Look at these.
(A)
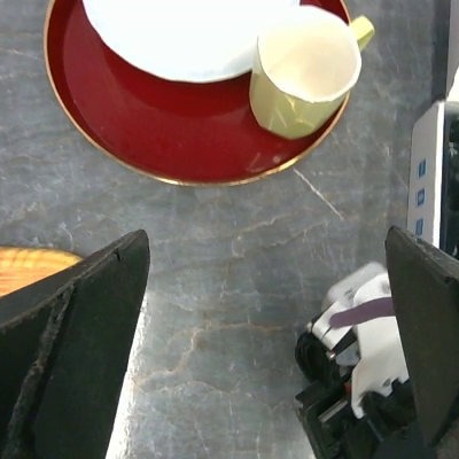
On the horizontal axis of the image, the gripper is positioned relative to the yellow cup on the left.
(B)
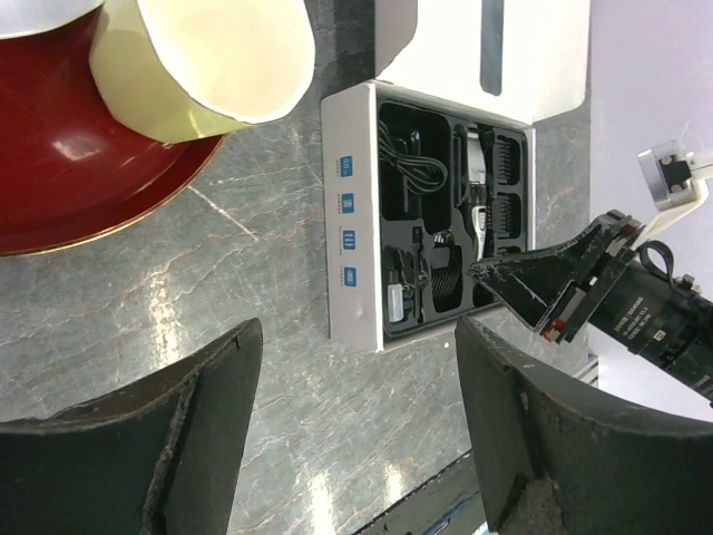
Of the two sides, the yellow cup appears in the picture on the left.
